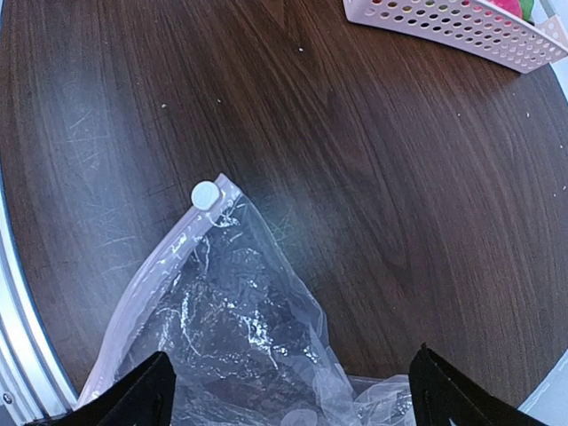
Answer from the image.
> If the next step is backing off from the white slider at pixel (205, 193), which way, left or right in the camera image, should the gripper head?
right
> If you had to nudge the white slider at pixel (205, 193) out of the gripper's reach, which direction, left or right, in the camera frame would you nudge it?
left
